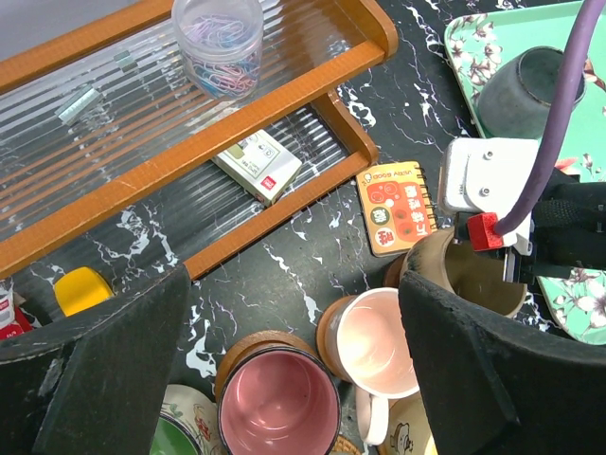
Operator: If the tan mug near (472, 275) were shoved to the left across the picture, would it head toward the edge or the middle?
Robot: The middle.
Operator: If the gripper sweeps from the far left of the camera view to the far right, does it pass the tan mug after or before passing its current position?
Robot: After.
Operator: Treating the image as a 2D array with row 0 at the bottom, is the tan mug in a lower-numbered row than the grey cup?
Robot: Yes.
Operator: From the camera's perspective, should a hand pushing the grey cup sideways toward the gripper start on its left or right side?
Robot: Right.
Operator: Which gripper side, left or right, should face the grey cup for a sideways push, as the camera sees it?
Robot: Right.
